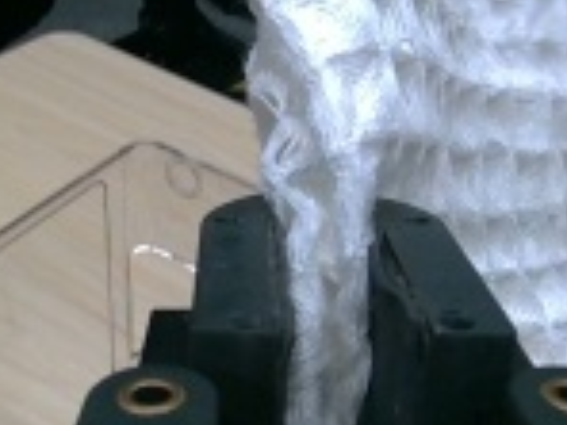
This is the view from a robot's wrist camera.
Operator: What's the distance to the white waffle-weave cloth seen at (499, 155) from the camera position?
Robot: 16 cm
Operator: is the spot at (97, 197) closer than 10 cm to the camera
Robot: No
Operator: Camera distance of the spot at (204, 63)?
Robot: 172 cm
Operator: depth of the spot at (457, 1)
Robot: 15 cm
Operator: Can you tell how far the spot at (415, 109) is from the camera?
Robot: 12 cm
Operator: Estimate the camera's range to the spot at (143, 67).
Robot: 59 cm
